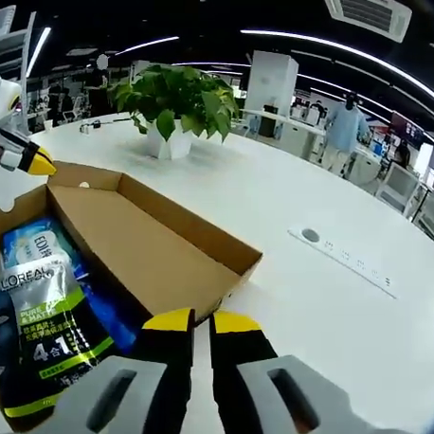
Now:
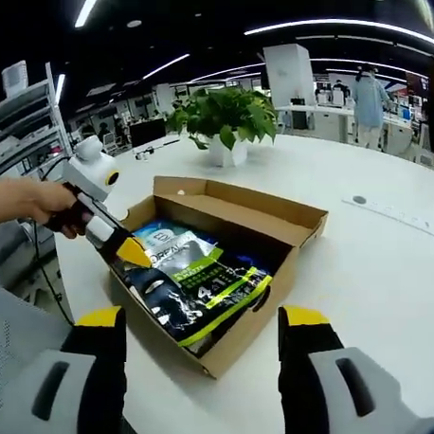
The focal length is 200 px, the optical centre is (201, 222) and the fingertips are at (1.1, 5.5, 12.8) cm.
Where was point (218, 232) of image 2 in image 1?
[91, 260]
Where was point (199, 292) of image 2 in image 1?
[35, 352]
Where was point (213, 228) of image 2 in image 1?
[87, 253]
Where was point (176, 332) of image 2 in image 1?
[4, 394]
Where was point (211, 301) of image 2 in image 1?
[46, 371]
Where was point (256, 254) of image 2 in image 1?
[121, 315]
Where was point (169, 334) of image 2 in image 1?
out of view
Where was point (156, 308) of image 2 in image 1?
out of view
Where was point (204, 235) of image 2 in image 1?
[77, 259]
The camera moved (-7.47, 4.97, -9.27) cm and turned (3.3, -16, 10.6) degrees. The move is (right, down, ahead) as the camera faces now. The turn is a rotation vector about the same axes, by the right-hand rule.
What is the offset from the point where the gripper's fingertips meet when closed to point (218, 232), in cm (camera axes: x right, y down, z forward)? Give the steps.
In image 1: (91, 260)
Lens distortion: too large to triangulate
Estimated depth ≈ 29.0 cm
Right of the camera = (x − centre x) × depth / focal length = (218 − 201) × 29.0 / 200 = 2.5 cm
Down from the camera = (y − centre y) × depth / focal length = (232 − 222) × 29.0 / 200 = 1.4 cm
From the fingertips = (right, down, depth) − fingertips = (2.5, 1.4, 29.0) − (1.1, 5.5, 12.8) = (1.4, -4.1, 16.2) cm
Between the fingers? no
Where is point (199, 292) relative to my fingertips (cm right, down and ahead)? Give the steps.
In image 1: (35, 352)
Lens distortion: too large to triangulate
Estimated depth ≈ 20.1 cm
Right of the camera ≈ -0.2 cm
Down from the camera ≈ 7.4 cm
From the fingertips = (right, down, depth) − fingertips = (-0.2, 7.4, 20.1) − (1.1, 5.5, 12.8) = (-1.3, 1.9, 7.3) cm
Between the fingers? no
